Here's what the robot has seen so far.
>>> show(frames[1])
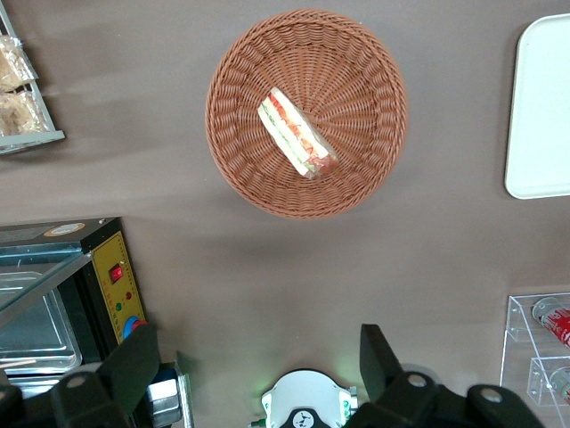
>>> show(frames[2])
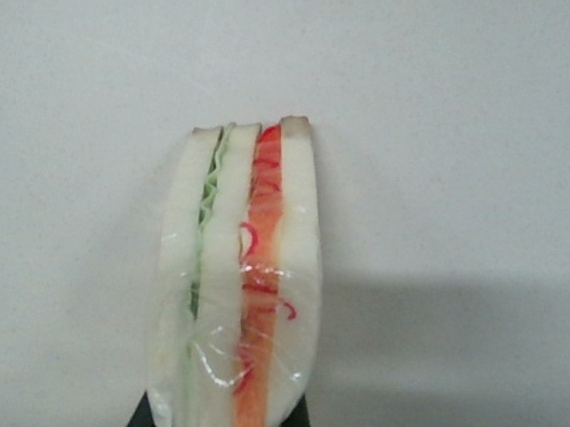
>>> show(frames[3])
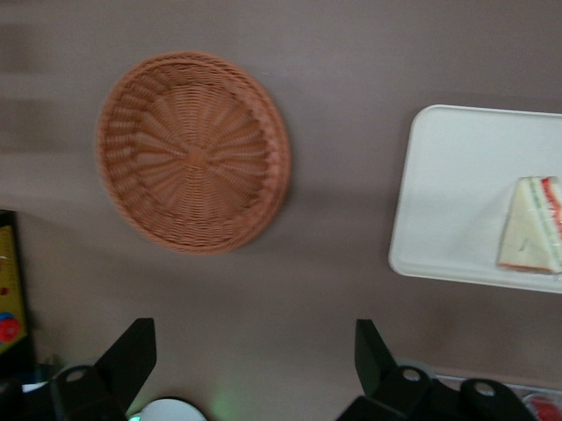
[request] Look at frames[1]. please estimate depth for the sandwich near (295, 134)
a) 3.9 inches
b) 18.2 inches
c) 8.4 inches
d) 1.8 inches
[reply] b
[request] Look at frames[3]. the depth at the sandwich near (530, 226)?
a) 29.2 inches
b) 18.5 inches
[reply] b
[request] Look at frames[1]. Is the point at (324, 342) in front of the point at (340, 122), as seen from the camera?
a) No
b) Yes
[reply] a
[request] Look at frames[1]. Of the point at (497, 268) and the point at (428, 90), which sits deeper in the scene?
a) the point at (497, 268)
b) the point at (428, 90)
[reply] a
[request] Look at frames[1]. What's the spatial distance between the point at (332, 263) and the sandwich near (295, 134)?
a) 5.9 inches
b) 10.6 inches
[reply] b
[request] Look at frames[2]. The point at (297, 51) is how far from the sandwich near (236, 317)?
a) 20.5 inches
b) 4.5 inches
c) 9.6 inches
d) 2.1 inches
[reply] b
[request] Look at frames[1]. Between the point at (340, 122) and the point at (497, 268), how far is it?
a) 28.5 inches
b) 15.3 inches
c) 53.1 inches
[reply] b
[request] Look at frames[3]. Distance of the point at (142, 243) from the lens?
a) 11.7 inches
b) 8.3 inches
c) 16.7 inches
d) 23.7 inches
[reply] d
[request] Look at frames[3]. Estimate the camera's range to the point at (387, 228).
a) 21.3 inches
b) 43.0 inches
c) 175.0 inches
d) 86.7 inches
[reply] a
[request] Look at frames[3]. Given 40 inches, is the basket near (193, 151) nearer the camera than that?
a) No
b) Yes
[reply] b
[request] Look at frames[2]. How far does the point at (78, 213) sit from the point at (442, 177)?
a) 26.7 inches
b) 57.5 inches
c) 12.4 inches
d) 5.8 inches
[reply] d
